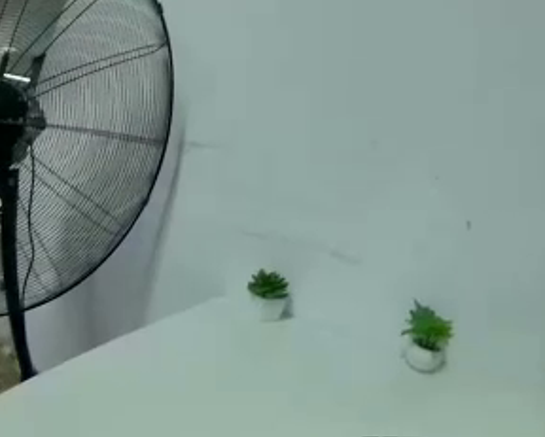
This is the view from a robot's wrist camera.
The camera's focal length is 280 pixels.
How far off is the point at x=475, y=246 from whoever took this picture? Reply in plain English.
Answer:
The estimated depth of the point at x=475, y=246 from the camera is 38 cm.
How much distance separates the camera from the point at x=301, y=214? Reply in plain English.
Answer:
The camera is separated from the point at x=301, y=214 by 52 cm.
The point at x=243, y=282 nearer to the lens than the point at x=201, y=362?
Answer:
no
